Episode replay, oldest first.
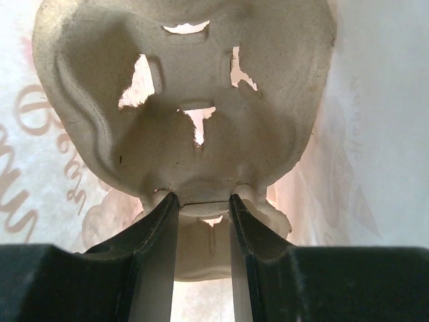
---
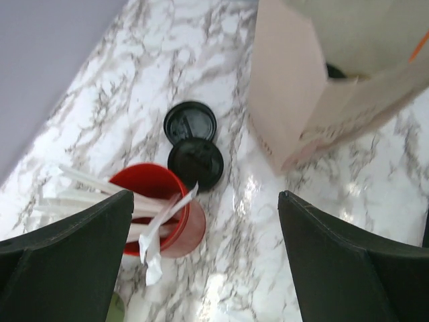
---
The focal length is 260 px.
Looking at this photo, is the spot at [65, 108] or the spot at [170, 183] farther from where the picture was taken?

The spot at [65, 108].

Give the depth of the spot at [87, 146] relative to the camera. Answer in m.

0.508 m.

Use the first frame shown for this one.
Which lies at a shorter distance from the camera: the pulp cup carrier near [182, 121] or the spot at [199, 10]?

The spot at [199, 10].

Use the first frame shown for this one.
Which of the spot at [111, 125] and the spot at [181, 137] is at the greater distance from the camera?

The spot at [181, 137].

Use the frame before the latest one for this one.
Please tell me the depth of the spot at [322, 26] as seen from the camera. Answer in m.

0.098 m.

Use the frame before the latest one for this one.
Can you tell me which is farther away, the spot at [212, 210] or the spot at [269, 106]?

The spot at [212, 210].

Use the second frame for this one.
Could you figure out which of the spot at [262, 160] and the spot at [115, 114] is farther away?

The spot at [115, 114].

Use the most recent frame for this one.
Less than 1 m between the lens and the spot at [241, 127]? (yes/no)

Yes.

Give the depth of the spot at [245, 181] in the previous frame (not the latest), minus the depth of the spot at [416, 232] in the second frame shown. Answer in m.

-0.244 m.

